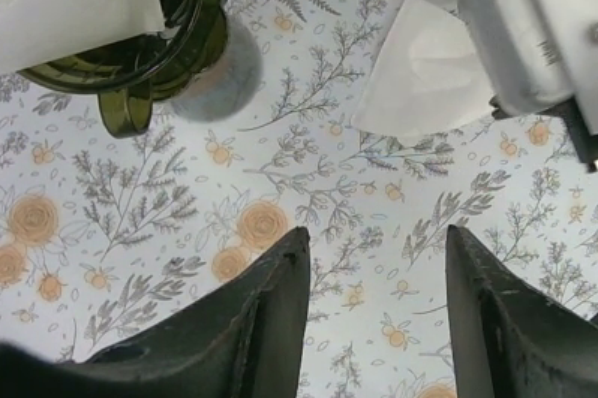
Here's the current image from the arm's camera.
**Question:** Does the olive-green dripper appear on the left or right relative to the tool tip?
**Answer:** left

